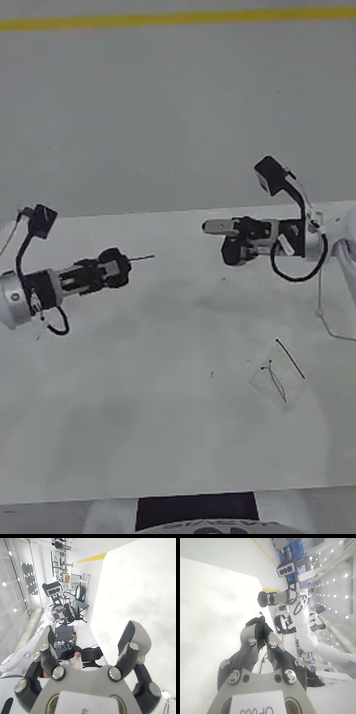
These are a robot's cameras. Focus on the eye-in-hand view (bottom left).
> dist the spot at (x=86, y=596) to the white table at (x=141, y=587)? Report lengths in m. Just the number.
2.74
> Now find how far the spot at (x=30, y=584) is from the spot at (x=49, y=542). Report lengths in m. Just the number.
3.23
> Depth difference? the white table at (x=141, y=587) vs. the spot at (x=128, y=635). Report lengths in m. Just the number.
0.17
